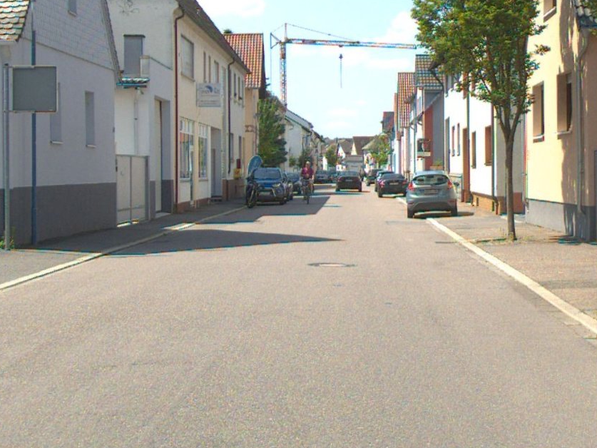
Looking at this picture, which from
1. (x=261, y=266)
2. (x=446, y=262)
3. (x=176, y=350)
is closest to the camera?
(x=176, y=350)

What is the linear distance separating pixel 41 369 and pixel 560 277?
893cm

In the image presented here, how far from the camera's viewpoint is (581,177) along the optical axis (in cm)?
2352

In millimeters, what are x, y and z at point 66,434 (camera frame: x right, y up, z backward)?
(-1355, -1171, -6908)

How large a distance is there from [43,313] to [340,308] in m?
3.23

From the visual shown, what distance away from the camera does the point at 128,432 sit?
6968mm

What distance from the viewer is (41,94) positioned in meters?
21.8

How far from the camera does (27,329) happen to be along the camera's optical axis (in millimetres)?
11422

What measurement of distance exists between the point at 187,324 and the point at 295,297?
2691mm

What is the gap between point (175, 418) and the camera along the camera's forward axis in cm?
721

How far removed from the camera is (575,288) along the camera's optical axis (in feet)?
47.7

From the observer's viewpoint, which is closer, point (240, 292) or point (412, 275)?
point (240, 292)

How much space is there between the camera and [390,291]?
14.6 meters

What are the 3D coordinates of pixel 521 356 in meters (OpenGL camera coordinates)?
(1.86, -1.05, -9.59)

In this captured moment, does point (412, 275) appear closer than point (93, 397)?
No

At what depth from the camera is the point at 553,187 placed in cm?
2721

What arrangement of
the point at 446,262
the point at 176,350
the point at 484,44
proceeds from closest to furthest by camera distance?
the point at 176,350, the point at 446,262, the point at 484,44

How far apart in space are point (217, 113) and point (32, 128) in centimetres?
2994

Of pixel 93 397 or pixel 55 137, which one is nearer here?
pixel 93 397

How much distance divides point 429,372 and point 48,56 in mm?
17888

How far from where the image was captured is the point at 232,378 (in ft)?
27.8

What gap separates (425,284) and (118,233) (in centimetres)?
1367

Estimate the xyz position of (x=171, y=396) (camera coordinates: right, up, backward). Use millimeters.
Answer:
(-861, -1115, -7980)
